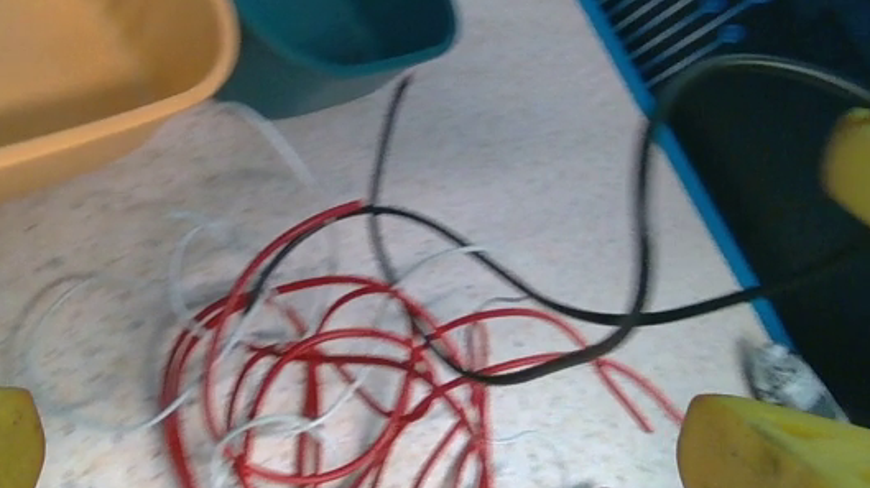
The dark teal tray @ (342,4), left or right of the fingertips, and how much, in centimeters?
Estimate: 1.1 cm left.
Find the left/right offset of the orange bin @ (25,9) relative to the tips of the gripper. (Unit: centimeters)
It comes to 14.6 cm left.
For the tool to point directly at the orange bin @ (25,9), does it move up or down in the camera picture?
Camera frame says up.
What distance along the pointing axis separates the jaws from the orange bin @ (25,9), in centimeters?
Roughly 21.2 cm ahead of the tips.
